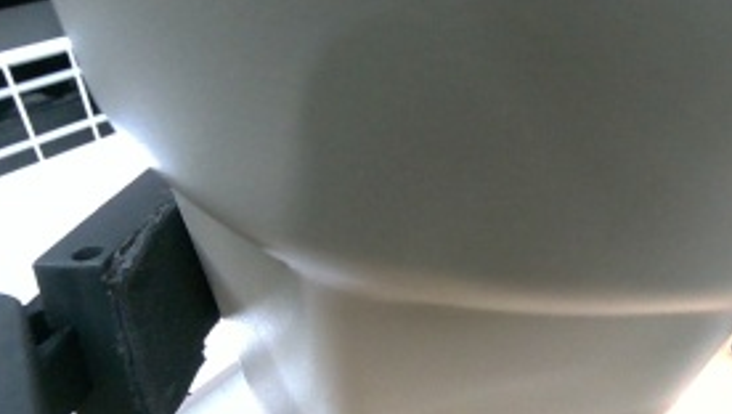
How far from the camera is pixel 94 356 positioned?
0.081 metres

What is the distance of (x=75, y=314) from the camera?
78 millimetres

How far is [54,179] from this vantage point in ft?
1.989

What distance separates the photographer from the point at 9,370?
6.6 centimetres

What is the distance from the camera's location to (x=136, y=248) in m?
0.079

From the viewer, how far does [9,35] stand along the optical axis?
1668mm

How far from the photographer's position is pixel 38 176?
612 mm

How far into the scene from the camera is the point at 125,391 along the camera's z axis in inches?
3.22
